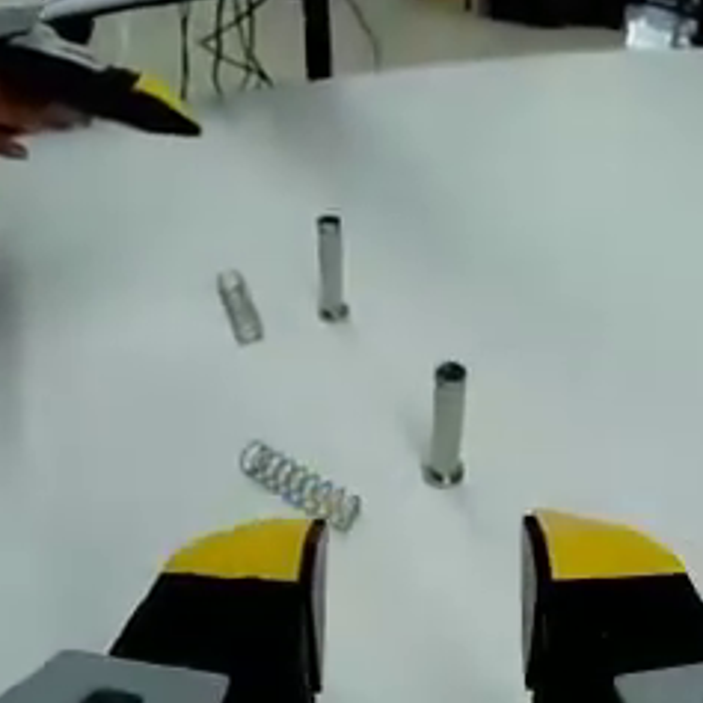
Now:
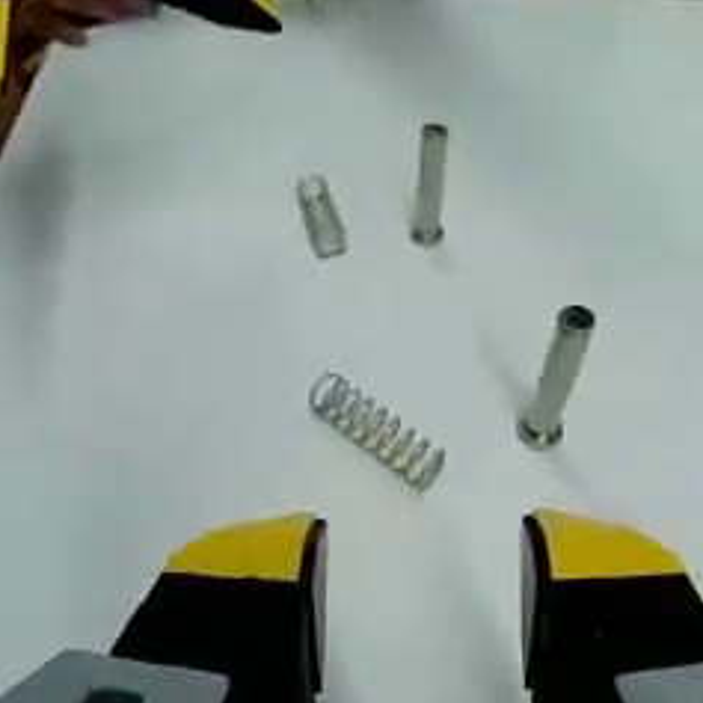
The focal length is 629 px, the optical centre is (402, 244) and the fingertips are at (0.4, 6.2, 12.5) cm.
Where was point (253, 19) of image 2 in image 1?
[173, 124]
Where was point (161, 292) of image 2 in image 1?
[107, 386]
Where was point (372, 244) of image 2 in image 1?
[285, 327]
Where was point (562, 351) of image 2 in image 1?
[445, 402]
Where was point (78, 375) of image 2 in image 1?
[42, 466]
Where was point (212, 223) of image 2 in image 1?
[146, 321]
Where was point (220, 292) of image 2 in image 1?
[157, 380]
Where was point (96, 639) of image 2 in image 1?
[93, 643]
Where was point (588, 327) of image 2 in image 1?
[462, 379]
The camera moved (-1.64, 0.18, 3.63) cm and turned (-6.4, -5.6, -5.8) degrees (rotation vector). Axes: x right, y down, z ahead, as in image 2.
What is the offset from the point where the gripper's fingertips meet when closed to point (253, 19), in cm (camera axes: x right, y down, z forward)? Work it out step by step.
Match in image 1: (173, 124)
Lens distortion: too large to triangulate
Depth: about 30.0 cm
Right of the camera: about -7.6 cm
Down from the camera: about -11.5 cm
Offset = (right, down, depth) - fingertips = (-7.6, -11.5, 30.0) - (0.4, 6.2, 12.5) = (-8.0, -17.7, 17.5) cm
Between the fingers? no
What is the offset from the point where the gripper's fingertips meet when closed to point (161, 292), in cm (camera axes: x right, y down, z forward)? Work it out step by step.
Match in image 1: (107, 386)
Lens distortion: too large to triangulate
Depth: about 26.2 cm
Right of the camera: about -10.6 cm
Down from the camera: about 2.1 cm
Offset = (right, down, depth) - fingertips = (-10.6, 2.1, 26.2) - (0.4, 6.2, 12.5) = (-11.0, -4.1, 13.7) cm
Between the fingers? no
